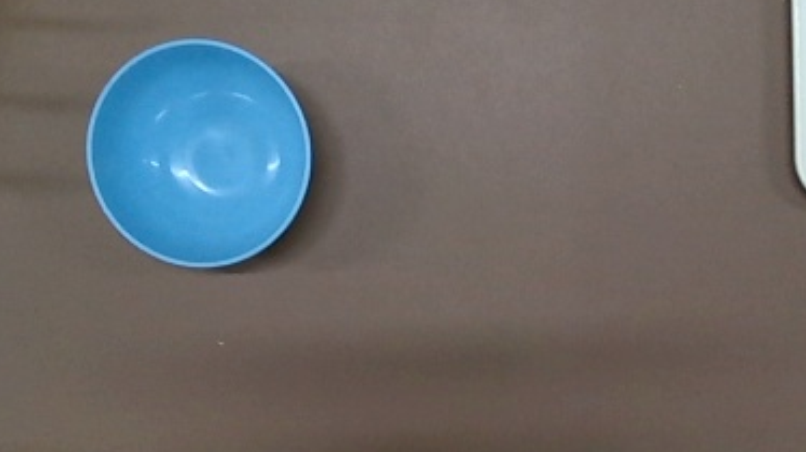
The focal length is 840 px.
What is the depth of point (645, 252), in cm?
54.5
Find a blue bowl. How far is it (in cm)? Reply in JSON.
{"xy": [201, 156], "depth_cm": 53.3}
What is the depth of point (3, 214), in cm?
55.2
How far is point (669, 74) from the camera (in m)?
0.531
